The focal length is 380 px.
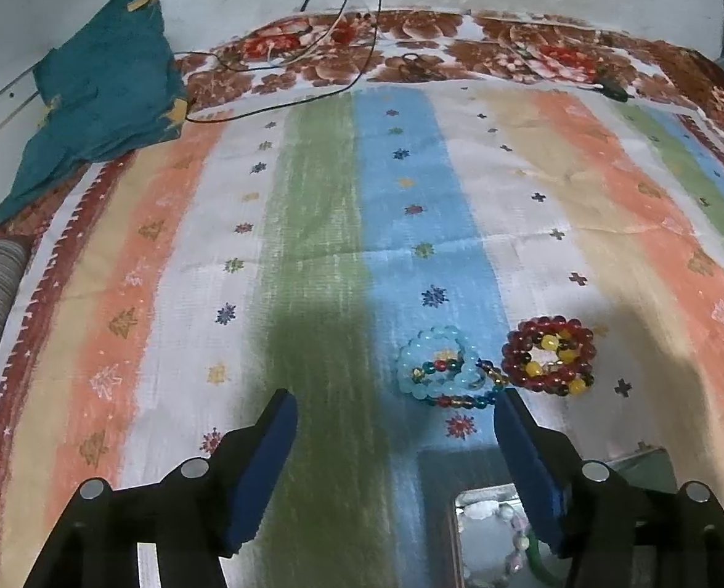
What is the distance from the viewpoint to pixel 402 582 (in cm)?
18.7

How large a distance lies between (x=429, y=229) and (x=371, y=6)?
0.74 m

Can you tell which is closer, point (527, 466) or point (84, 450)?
point (527, 466)

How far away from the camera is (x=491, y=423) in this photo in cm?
25.4

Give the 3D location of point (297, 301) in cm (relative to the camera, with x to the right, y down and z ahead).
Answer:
(-5.8, 0.6, 33.6)

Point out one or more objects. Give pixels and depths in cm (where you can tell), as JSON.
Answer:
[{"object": "open metal tin", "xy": [501, 568], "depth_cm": 18.2}, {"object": "pale blue bead bracelet", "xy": [437, 366]}, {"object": "teal cloth", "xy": [105, 100], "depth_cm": 56.4}, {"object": "floral blanket", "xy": [511, 50], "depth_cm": 66.6}]

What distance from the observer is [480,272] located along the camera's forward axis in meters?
0.34

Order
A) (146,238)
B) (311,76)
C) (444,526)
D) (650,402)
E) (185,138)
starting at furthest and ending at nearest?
(311,76)
(185,138)
(146,238)
(650,402)
(444,526)

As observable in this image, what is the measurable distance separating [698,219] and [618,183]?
0.14 metres

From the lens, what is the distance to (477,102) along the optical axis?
559 mm

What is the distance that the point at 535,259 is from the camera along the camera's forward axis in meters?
0.34

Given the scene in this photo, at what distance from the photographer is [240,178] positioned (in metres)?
0.47

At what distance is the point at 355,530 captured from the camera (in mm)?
212

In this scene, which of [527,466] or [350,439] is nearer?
[527,466]

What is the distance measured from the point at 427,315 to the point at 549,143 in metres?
0.36

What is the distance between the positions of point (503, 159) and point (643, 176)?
8.79 inches

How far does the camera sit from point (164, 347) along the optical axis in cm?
31.6

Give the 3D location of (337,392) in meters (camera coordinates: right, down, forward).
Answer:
(-0.019, 0.074, 0.279)
